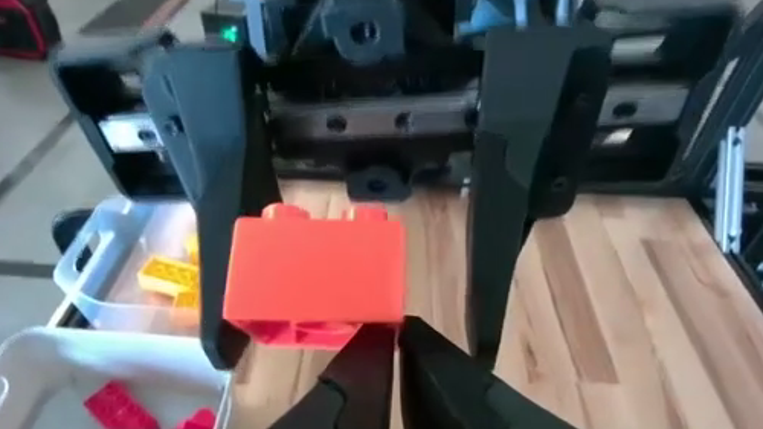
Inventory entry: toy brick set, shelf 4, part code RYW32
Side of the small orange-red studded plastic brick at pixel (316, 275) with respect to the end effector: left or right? Left.
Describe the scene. A red studded toy brick is held up in front of two large black jaws, above a striped wooden work surface. On the left are a clear bin with yellow bricks and a white bin with red bricks. Black machinery with metal parts runs across the back.
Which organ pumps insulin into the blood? The pancreas
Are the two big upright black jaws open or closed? Open, spread apart
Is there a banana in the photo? No, there is no banana in view.
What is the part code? RYW32
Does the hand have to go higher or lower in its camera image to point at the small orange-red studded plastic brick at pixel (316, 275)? Up.
